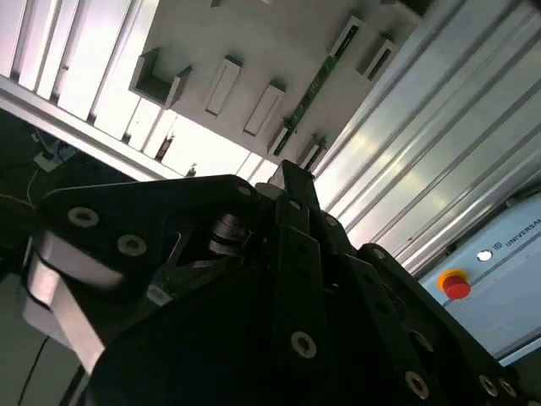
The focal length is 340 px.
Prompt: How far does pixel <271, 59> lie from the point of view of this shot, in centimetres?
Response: 31.1 centimetres

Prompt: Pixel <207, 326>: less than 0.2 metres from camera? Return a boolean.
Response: true

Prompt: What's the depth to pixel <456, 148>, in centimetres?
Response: 36.1 centimetres

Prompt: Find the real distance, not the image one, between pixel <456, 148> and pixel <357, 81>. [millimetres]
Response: 139 millimetres

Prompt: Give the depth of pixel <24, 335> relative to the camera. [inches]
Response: 54.4 inches

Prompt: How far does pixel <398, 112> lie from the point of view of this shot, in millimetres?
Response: 343 millimetres

